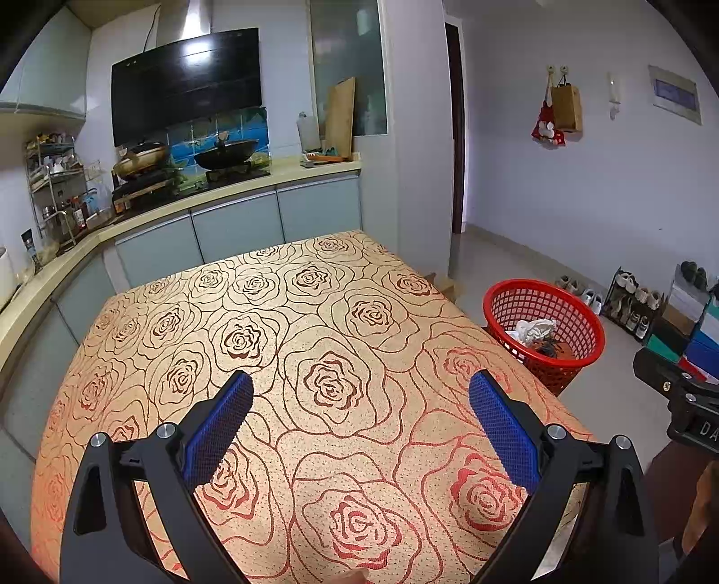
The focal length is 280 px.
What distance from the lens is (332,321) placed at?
357mm

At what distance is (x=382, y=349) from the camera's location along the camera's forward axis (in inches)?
12.17

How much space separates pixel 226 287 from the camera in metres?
0.451

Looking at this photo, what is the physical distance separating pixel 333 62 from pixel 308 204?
0.812 m

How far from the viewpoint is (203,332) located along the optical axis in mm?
350

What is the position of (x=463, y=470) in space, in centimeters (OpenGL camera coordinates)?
(8.3, -13.7, -18.0)

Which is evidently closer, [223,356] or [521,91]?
[223,356]

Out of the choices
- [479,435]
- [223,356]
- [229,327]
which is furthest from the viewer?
[229,327]

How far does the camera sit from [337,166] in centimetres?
110.2

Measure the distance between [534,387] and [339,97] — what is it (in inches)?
53.07

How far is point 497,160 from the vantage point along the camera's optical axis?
1.867m

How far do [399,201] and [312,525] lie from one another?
1043 mm

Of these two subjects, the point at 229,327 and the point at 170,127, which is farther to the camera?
the point at 170,127

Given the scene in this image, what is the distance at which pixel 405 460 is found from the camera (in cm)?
19.5

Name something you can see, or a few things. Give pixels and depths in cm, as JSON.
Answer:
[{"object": "table", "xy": [315, 315], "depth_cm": 37.0}]

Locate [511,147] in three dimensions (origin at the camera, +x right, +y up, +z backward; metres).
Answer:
(1.189, 1.187, -1.696)

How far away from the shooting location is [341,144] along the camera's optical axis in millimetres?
1117

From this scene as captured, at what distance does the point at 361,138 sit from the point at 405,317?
3.259 feet
